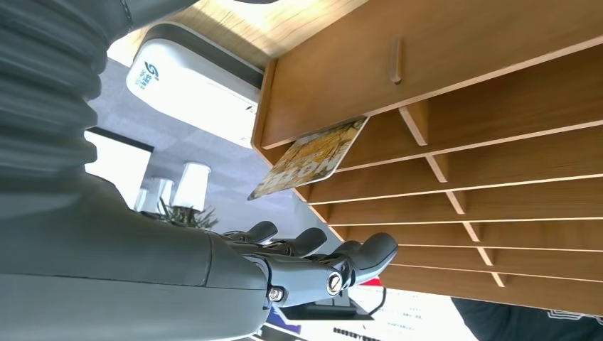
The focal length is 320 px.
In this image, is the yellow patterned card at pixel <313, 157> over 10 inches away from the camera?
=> no
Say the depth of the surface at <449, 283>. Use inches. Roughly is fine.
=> around 9 inches
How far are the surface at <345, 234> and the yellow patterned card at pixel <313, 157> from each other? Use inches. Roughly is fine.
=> around 5 inches
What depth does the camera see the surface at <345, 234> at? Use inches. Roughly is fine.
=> around 10 inches
